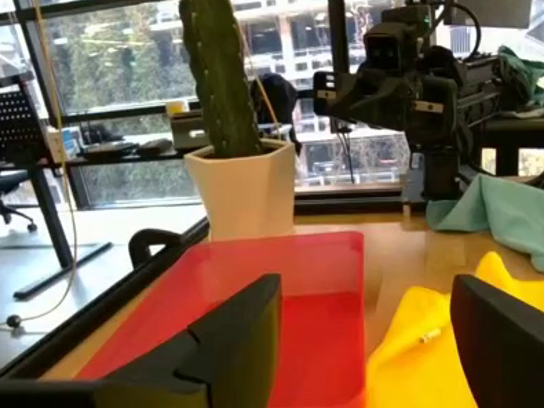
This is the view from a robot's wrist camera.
point x=181, y=2 or point x=97, y=146 farther away - Point x=97, y=146
depth gap point x=193, y=226 vs point x=484, y=226 - 11.9 centimeters
point x=221, y=62 camera depth - 55.0 centimeters
point x=193, y=226 → point x=97, y=146 length - 180.7 centimeters
more distant: point x=153, y=128 or point x=420, y=324 - Point x=153, y=128
distance point x=420, y=324 to point x=181, y=2 - 44.9 centimeters
